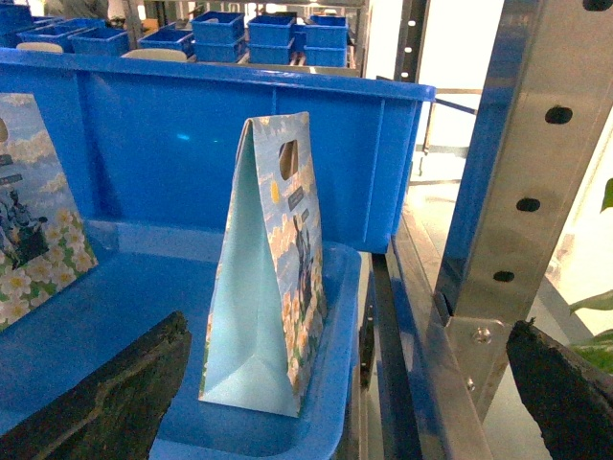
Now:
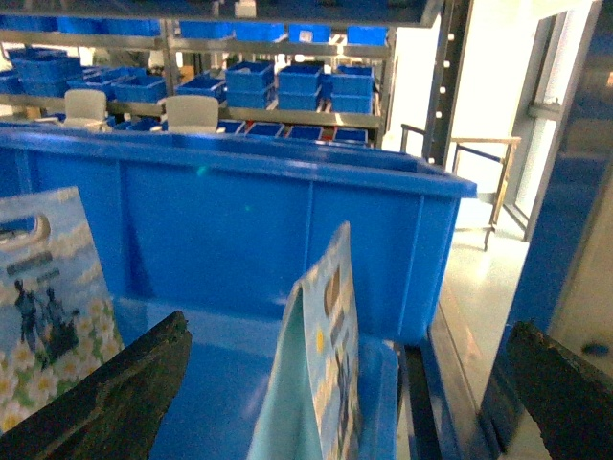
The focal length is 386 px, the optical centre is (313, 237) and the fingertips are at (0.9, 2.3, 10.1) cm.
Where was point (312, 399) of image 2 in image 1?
[267, 237]
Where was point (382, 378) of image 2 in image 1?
[345, 274]
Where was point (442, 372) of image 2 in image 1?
[403, 267]
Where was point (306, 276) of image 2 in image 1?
[256, 117]
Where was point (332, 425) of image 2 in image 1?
[291, 275]
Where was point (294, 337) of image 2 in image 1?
[247, 176]
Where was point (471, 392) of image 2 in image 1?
[428, 281]
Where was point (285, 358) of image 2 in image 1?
[241, 197]
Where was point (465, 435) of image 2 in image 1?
[420, 309]
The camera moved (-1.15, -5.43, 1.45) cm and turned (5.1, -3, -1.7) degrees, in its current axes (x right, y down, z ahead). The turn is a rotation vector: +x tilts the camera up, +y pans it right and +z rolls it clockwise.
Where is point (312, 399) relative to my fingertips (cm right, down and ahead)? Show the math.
In image 1: (267, 237)
Lens distortion: small
Corrected for the turn = (267, 237) rotated by (-5.1, 3, 1.7) degrees = (287, 270)
Disparity in y = 270 − 399 = -129 px
Pixels from centre = 270 − 237 = 33 px
Depth = (focal length × move down − pixels from centre × move ahead) ÷ disparity = (386 × (-5.43) − 33 × 1.45) ÷ (-129) = (-2095.98 − 47.85) ÷ (-129) = -2143.83 ÷ (-129) = 16.6 cm
Right of the camera = (x − centre x) × depth ÷ focal length = (312 − 313) × 16.6 ÷ 386 = 0.0 cm
Down from the camera = (y − centre y) × depth ÷ focal length = (399 − 237) × 16.6 ÷ 386 = 7.0 cm
From the fingertips = (right, down, depth) − fingertips = (0.0, 7.0, 16.6) − (0.9, 2.3, 10.1) = (-0.9, 4.7, 6.5) cm
Between the fingers? no
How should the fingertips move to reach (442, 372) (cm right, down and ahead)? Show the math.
In image 1: (403, 267)
Lens distortion: small
Corrected for the turn = (403, 267) rotated by (-5.1, 3, 1.7) degrees = (424, 306)
Disparity in y = 306 − 372 = -66 px
Pixels from centre = 306 − 237 = 69 px
Depth = (focal length × move down − pixels from centre × move ahead) ÷ disparity = (386 × (-5.43) − 69 × 1.45) ÷ (-66) = (-2095.98 − 100.05) ÷ (-66) = -2196.03 ÷ (-66) = 33.3 cm
Right of the camera = (x − centre x) × depth ÷ focal length = (442 − 313) × 33.3 ÷ 386 = 11.1 cm
Down from the camera = (y − centre y) × depth ÷ focal length = (372 − 237) × 33.3 ÷ 386 = 11.6 cm
From the fingertips = (right, down, depth) − fingertips = (11.1, 11.6, 33.3) − (0.9, 2.3, 10.1) = (10.2, 9.3, 23.2) cm
Between the fingers? no
